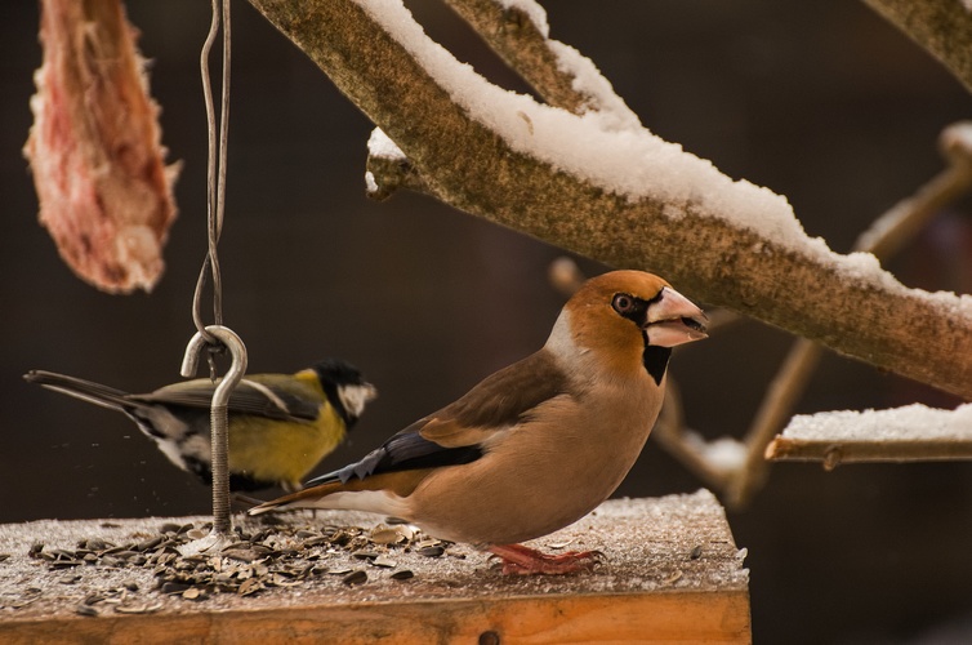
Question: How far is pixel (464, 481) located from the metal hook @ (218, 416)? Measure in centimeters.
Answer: 9

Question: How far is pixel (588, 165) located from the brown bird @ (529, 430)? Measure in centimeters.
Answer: 9

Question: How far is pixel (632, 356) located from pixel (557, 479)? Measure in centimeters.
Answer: 5

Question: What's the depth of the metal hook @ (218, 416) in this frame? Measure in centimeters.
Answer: 61

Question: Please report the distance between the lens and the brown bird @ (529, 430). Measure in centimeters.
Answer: 59

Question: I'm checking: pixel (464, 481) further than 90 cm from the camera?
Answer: No.

